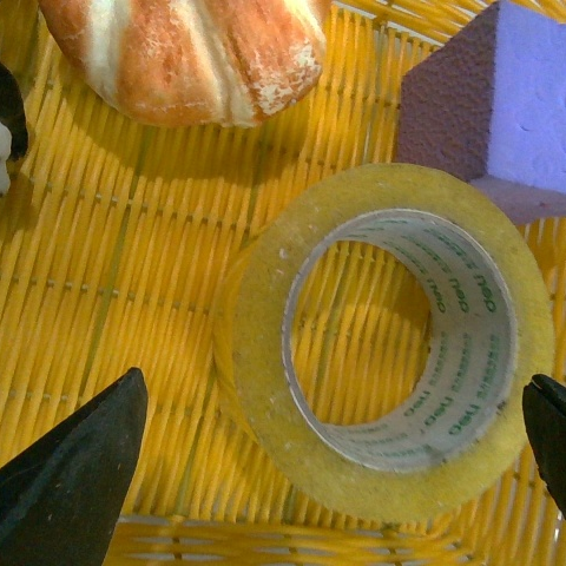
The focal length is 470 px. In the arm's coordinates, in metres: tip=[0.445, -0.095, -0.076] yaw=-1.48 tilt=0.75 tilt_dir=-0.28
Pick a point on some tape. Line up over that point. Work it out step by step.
Tape: at (254, 354)
Where the gripper would land: (278, 383)
Offset right in the picture: about -0.008 m
Offset up in the picture: about 0.008 m
Picture right, in the arm's axes = (cos(yaw), sin(yaw)) = (cos(-1.48), sin(-1.48)) = (0.091, -0.996)
Picture up, in the arm's axes = (-sin(yaw), cos(yaw)) = (0.996, 0.091)
Move = offset right * picture right + offset up * picture up = -0.008 * (0.091, -0.996) + 0.008 * (0.996, 0.091) = (0.007, 0.009) m
New position = tip + move = (0.445, -0.095) + (0.007, 0.009) = (0.452, -0.086) m
Length of the move = sqrt(0.007^2 + 0.009^2) = 0.011 m
Lined up already (within 0.02 m)? 0.011 < 0.02, so yes
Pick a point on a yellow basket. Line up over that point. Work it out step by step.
Yellow basket: at (53, 307)
Where the gripper would land: (278, 383)
Offset right in the picture: about -0.066 m
Offset up in the picture: about 0.024 m
Picture right, in the arm's axes = (cos(yaw), sin(yaw)) = (cos(-1.48), sin(-1.48)) = (0.091, -0.996)
Picture up, in the arm's axes = (-sin(yaw), cos(yaw)) = (0.996, 0.091)
Move = offset right * picture right + offset up * picture up = -0.066 * (0.091, -0.996) + 0.024 * (0.996, 0.091) = (0.018, 0.068) m
New position = tip + move = (0.445, -0.095) + (0.018, 0.068) = (0.463, -0.027) m
Length of the move = sqrt(0.018^2 + 0.068^2) = 0.070 m
Lined up already (within 0.02 m)? 0.070 >= 0.02, so no
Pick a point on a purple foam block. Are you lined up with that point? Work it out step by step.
Purple foam block: at (537, 112)
Where the gripper would land: (278, 383)
Offset right in the picture: about 0.078 m
Offset up in the picture: about 0.088 m
Picture right, in the arm's axes = (cos(yaw), sin(yaw)) = (cos(-1.48), sin(-1.48)) = (0.091, -0.996)
Picture up, in the arm's axes = (-sin(yaw), cos(yaw)) = (0.996, 0.091)
Move = offset right * picture right + offset up * picture up = 0.078 * (0.091, -0.996) + 0.088 * (0.996, 0.091) = (0.095, -0.070) m
New position = tip + move = (0.445, -0.095) + (0.095, -0.070) = (0.540, -0.165) m
Length of the move = sqrt(0.095^2 + (-0.070)^2) = 0.118 m
Lined up (within 0.02 m)? 0.118 >= 0.02, so no
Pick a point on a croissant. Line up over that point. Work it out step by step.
Croissant: at (189, 53)
Where the gripper would land: (278, 383)
Offset right in the picture: about -0.030 m
Offset up in the picture: about 0.096 m
Picture right, in the arm's axes = (cos(yaw), sin(yaw)) = (cos(-1.48), sin(-1.48)) = (0.091, -0.996)
Picture up, in the arm's axes = (-sin(yaw), cos(yaw)) = (0.996, 0.091)
Move = offset right * picture right + offset up * picture up = -0.030 * (0.091, -0.996) + 0.096 * (0.996, 0.091) = (0.093, 0.039) m
New position = tip + move = (0.445, -0.095) + (0.093, 0.039) = (0.538, -0.056) m
Length of the move = sqrt(0.093^2 + 0.039^2) = 0.101 m
Lined up already (within 0.02 m)? 0.101 >= 0.02, so no
